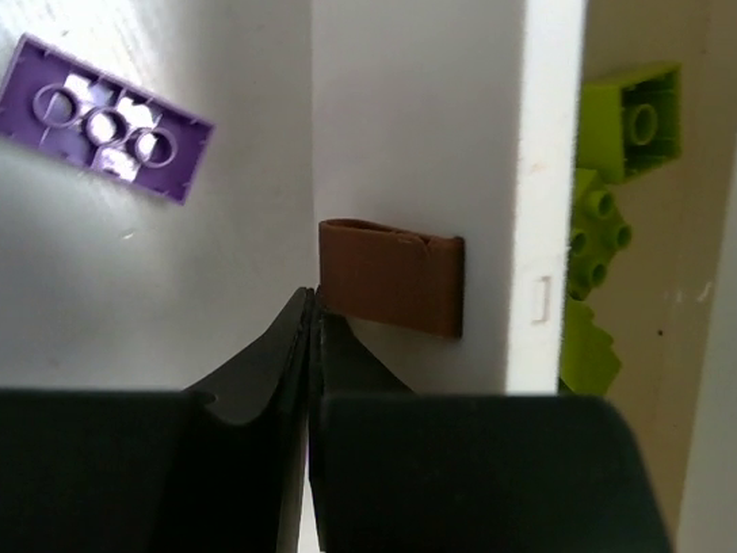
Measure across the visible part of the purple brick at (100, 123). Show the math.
Actual size ~ 3.1 cm
Endpoints: (83, 167), (119, 79)
Apparent size = sqrt((119 - 83)**2 + (167 - 79)**2) = 95 px
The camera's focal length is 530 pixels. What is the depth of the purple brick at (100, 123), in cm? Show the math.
Distance from the camera = focal length * actual size / apparent size = 530 * 3.1 / 95 = 17.3 cm
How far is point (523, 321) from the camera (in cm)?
8.8
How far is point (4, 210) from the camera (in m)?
0.18
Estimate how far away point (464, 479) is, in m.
0.03
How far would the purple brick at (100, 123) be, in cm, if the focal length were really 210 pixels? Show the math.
Distance from the camera = focal length * actual size / apparent size = 210 * 3.1 / 95 = 6.9 cm
